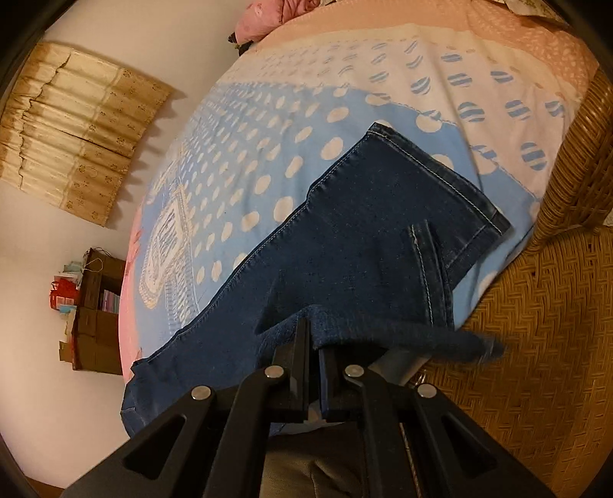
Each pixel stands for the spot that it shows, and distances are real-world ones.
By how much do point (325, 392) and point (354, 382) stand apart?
11 millimetres

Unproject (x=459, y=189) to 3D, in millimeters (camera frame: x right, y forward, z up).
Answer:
(116, 147, 57)

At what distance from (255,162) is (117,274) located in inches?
96.90

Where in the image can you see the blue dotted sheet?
(249, 161)

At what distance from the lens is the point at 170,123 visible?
1569 mm

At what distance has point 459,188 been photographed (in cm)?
14.7

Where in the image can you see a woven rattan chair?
(536,326)

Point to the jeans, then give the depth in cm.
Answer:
(364, 238), 18.6 cm

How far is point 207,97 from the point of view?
0.993 metres

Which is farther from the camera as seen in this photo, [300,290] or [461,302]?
[300,290]

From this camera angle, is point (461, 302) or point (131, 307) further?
point (131, 307)

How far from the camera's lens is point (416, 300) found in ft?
0.494

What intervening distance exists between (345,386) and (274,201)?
9.16 inches

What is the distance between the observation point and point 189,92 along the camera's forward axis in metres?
1.468

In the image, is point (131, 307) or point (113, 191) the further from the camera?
point (113, 191)

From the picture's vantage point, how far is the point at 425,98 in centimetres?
17.6

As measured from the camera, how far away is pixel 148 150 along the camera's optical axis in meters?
1.617

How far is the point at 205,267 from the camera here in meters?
0.340

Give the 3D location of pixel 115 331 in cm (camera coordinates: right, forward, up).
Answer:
(-164.6, 143.0, -57.7)

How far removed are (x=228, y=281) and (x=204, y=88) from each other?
2.182 m
